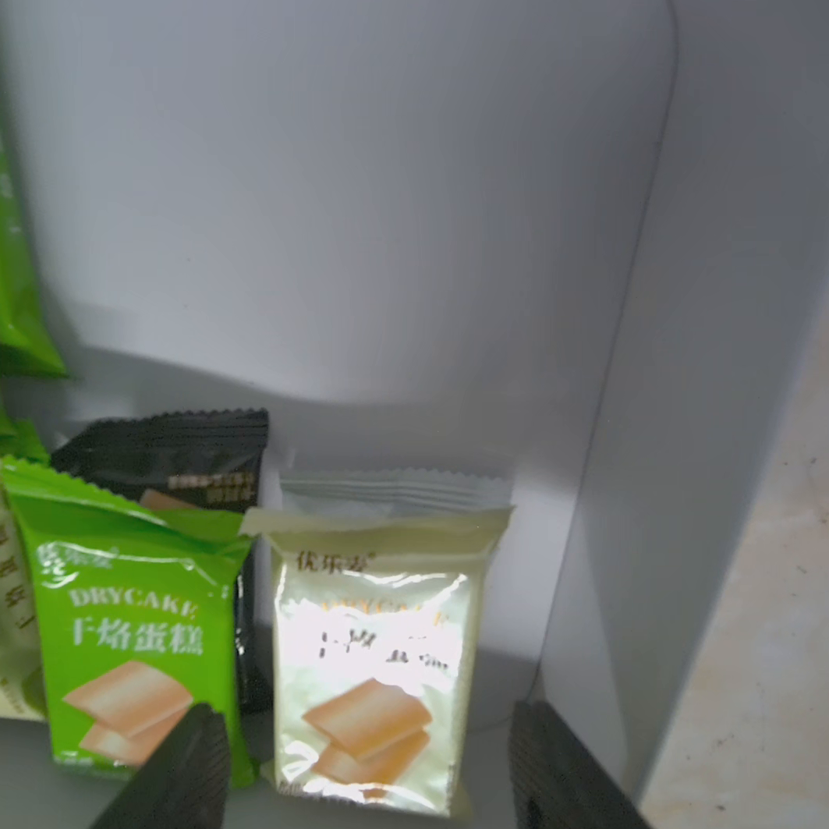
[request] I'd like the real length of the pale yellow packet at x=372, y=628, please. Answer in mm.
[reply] At its longest, the pale yellow packet at x=372, y=628 measures roughly 63 mm.
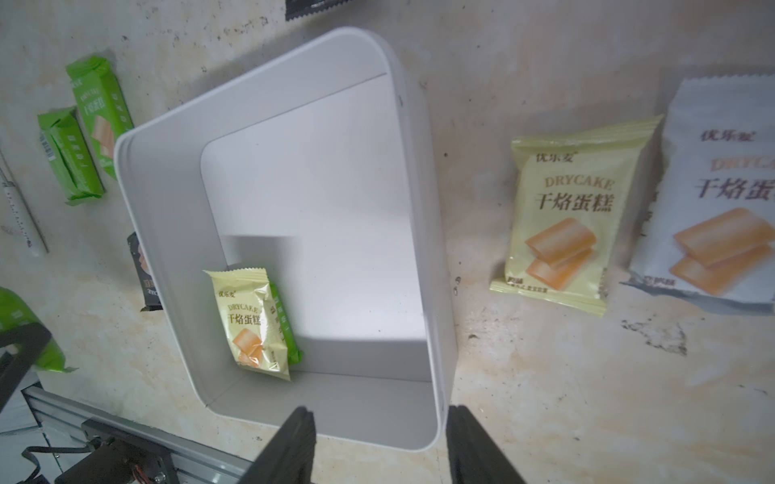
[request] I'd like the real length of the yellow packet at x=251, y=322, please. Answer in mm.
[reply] At its longest, the yellow packet at x=251, y=322 measures roughly 78 mm.
